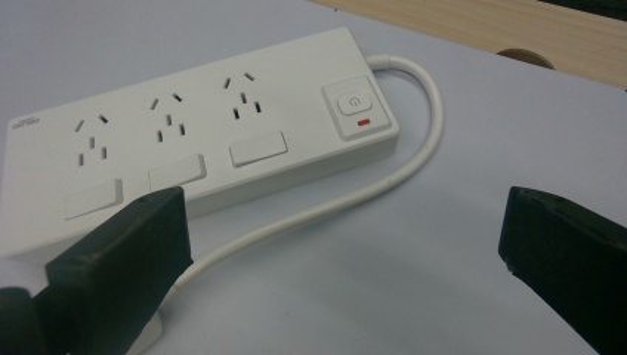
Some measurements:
what depth is the spot at pixel (621, 195) at
Around 17.6 cm.
Please tell me the depth of the spot at pixel (190, 159) as seen from the camera.
About 16.9 cm from the camera.
Distance, the spot at pixel (621, 195) to the spot at pixel (530, 181)?
About 4.7 cm apart.
The spot at pixel (561, 122) — depth?
Depth: 19.7 cm.
Depth ordering question: the spot at pixel (413, 56) in front of the spot at pixel (308, 329) relative to the camera?
Nope.
Compute the depth of the spot at pixel (530, 181) in camera coordinates.
Looks like 18.2 cm.
How far off is the spot at pixel (342, 145) from whoever took this picture?
About 17.0 cm from the camera.
